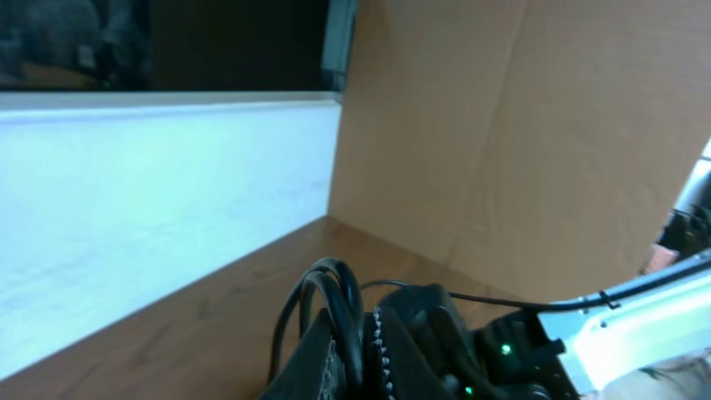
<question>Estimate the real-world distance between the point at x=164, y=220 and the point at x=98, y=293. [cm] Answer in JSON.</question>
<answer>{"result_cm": 15}</answer>
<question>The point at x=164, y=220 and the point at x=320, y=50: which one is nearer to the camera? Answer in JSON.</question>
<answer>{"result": "point at x=164, y=220"}</answer>
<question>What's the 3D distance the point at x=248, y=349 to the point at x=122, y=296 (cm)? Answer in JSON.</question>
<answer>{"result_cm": 23}</answer>
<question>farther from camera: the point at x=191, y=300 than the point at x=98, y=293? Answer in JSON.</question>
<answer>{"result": true}</answer>
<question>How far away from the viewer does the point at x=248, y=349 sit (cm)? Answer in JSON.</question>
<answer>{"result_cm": 62}</answer>
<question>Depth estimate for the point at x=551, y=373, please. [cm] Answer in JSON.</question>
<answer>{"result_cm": 28}</answer>
